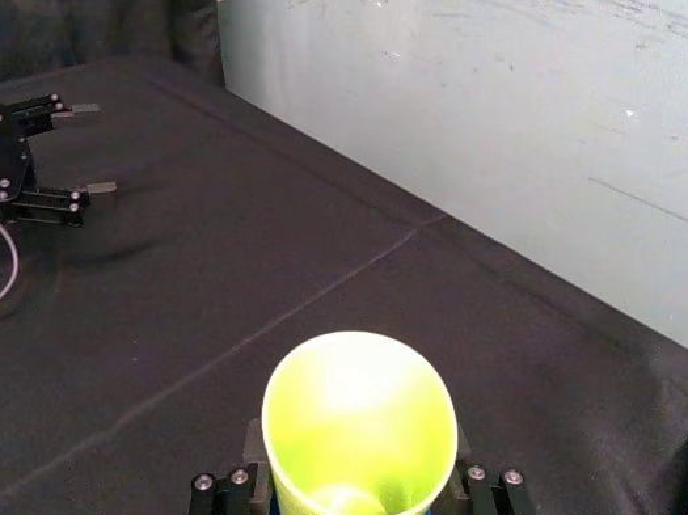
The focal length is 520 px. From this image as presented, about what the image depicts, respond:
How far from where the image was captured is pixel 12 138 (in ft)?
1.123

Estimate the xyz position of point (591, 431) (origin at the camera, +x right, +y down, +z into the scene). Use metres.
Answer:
(0.155, 0.109, 0.323)

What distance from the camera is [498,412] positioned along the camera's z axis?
0.331m

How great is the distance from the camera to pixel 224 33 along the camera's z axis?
1.151 m

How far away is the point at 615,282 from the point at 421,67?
410 millimetres

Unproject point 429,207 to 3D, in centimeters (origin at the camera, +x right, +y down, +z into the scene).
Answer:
(8.2, -4.8, 50.7)

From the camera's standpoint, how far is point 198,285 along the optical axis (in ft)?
1.335

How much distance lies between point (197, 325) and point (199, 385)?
5.4cm

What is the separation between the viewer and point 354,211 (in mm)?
496

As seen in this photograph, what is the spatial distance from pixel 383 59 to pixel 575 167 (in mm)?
351

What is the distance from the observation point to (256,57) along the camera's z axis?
1.096 metres

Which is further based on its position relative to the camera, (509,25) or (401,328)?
(509,25)

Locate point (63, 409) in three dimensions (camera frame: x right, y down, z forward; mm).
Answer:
(-177, 96, 313)

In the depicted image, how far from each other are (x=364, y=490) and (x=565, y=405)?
0.197 m

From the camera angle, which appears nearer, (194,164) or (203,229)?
(203,229)

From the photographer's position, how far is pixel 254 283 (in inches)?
16.22

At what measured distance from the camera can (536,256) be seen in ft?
2.512

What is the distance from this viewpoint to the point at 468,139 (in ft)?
2.543

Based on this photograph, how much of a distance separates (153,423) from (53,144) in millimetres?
399

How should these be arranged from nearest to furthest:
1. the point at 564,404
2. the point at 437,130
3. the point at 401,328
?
the point at 564,404
the point at 401,328
the point at 437,130

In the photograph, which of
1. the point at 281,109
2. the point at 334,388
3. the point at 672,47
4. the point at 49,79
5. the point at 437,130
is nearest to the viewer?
the point at 334,388

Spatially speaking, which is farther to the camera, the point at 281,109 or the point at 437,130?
the point at 281,109

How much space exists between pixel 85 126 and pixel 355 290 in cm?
40.7
